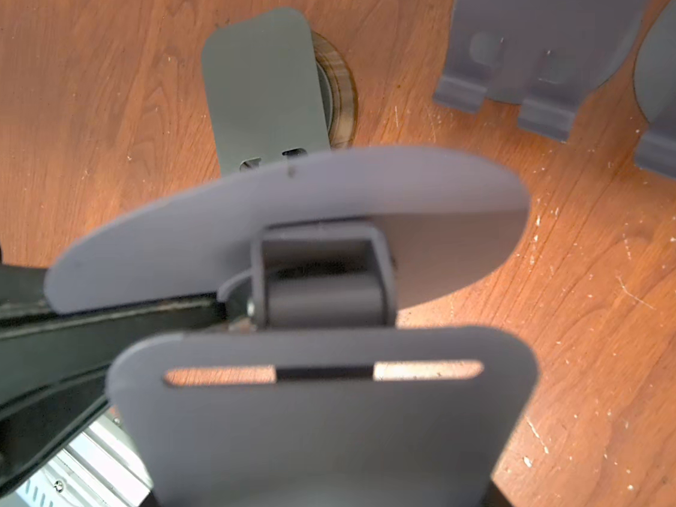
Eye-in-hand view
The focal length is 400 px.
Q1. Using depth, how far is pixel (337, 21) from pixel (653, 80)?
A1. Best guess: 157mm.

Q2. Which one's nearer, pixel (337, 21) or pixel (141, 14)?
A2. Pixel (337, 21) is nearer the lens.

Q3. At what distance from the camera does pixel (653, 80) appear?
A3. 184mm from the camera.

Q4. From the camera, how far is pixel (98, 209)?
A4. Around 312mm.

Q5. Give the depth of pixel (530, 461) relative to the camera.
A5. Roughly 226mm.

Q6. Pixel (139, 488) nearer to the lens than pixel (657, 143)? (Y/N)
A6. N.

